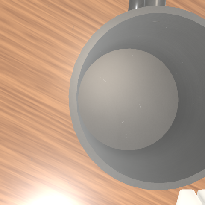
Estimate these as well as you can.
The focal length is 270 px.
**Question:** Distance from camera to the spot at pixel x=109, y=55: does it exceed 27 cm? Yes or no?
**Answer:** no

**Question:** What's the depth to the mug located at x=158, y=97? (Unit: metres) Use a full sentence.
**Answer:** Measured from the camera, the mug located at x=158, y=97 is 0.19 m away.

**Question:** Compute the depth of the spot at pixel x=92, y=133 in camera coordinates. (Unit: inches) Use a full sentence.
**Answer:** In this image, the depth of the spot at pixel x=92, y=133 is roughly 7 in.

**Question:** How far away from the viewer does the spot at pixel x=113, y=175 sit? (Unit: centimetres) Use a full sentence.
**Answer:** The distance from the camera to the spot at pixel x=113, y=175 is 11 cm.

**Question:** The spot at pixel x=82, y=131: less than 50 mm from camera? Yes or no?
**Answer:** no

